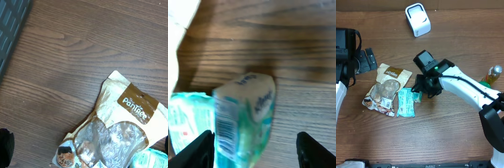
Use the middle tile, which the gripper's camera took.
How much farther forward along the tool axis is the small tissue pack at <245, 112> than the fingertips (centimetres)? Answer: 0.5 cm.
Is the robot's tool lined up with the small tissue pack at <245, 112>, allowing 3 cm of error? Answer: Yes.
